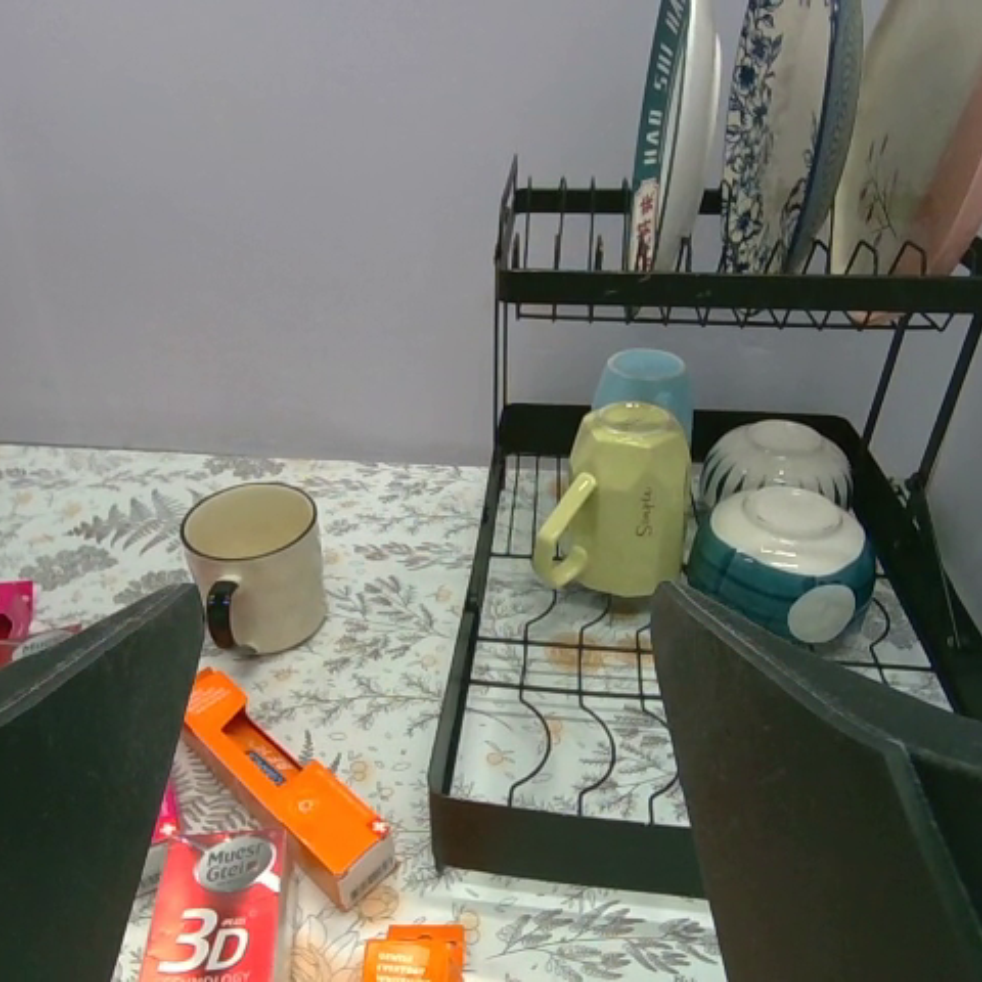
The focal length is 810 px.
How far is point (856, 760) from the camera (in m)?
0.077
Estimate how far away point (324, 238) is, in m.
0.669
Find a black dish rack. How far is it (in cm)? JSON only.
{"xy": [514, 837], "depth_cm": 36.7}
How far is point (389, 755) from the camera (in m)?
0.469
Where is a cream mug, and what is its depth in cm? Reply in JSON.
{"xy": [250, 537], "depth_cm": 55.3}
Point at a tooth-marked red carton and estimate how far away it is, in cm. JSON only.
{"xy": [217, 929], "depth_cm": 34.5}
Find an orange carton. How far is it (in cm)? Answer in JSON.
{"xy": [426, 952], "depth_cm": 34.7}
